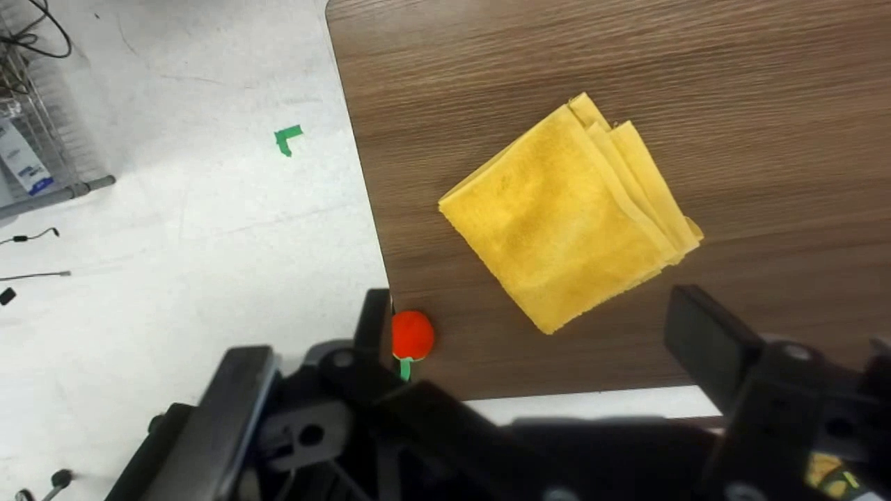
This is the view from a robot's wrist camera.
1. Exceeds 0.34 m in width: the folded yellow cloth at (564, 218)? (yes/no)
No.
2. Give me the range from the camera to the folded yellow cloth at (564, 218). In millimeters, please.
The folded yellow cloth at (564, 218) appears at a camera distance of 495 mm.
